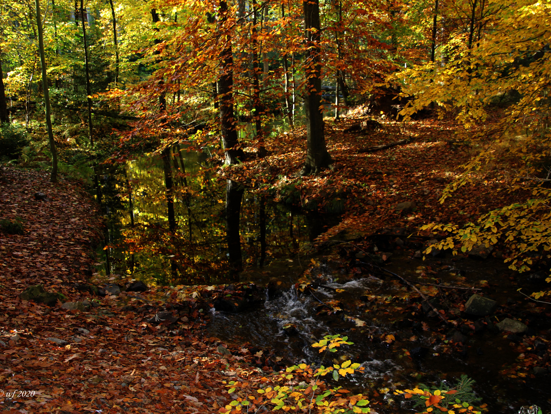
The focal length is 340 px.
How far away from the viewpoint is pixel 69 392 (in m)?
3.29

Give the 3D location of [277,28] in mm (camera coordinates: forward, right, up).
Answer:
(8941, 52, 4646)

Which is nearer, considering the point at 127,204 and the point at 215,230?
the point at 215,230

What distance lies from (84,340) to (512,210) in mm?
6232

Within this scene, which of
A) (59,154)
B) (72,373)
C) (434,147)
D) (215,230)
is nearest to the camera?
(72,373)

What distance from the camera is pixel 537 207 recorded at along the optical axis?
492cm

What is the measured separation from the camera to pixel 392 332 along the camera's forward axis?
559 cm

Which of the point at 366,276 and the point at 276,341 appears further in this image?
the point at 366,276

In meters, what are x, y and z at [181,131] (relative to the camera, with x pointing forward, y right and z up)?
(11.75, -3.16, 2.56)

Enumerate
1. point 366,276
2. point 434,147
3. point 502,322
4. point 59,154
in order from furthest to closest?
point 59,154, point 434,147, point 366,276, point 502,322

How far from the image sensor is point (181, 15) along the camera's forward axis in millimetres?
21645

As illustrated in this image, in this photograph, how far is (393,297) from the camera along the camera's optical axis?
21.2ft

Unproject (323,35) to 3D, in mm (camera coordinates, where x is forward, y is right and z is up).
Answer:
(12458, 1745, 6223)

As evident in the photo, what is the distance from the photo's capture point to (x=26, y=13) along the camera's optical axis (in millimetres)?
14489

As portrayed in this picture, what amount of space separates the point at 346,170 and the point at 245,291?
21.6ft

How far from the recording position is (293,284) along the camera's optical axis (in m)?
7.37

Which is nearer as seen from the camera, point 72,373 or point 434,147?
point 72,373

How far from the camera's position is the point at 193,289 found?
7193 millimetres

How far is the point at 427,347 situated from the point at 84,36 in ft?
66.7

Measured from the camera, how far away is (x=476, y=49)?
5.30 m

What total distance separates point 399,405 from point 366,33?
31.5 ft

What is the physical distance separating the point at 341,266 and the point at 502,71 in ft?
16.2

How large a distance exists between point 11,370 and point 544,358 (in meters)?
6.37
